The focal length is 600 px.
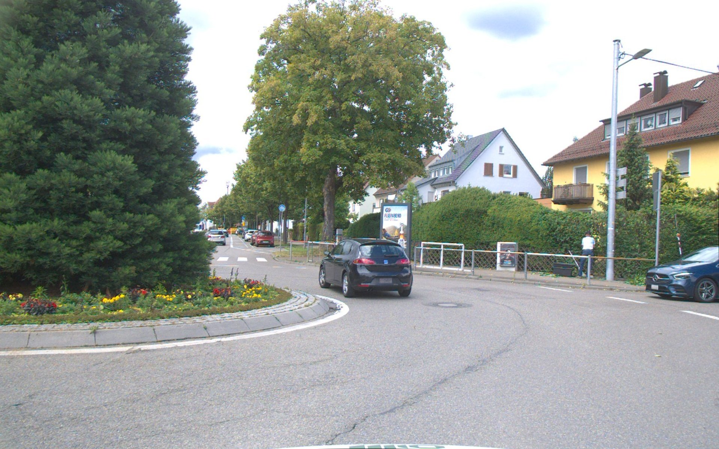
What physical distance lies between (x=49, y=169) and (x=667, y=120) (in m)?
34.0

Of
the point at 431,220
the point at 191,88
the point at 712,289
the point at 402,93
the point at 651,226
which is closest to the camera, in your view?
the point at 191,88

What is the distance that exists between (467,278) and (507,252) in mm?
3761

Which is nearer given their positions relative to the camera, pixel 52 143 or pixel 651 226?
pixel 52 143

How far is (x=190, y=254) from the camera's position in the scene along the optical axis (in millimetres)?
12496

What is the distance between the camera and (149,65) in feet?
39.4

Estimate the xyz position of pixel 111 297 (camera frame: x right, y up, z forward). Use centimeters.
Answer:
(-428, -123, 1021)

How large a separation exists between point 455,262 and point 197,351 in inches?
773

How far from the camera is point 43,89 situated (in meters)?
10.6

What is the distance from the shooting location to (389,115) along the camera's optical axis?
4059cm

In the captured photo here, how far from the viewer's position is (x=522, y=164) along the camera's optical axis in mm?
64278

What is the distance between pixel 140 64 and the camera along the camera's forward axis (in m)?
11.7

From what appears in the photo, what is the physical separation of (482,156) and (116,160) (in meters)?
55.1

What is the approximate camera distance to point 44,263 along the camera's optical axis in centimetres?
1025

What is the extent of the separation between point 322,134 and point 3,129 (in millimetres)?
22191

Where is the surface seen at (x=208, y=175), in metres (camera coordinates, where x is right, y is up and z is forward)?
(-3.41, 0.94, 13.13)

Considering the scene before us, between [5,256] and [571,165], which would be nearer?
[5,256]

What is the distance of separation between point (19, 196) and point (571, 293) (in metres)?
14.5

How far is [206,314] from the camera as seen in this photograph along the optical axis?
385 inches

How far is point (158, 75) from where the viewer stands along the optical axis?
13281 mm

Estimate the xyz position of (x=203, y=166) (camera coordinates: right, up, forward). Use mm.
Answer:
(-3554, 1133, 13259)

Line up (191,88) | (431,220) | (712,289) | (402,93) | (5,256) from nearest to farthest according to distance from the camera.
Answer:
(5,256) → (191,88) → (712,289) → (431,220) → (402,93)
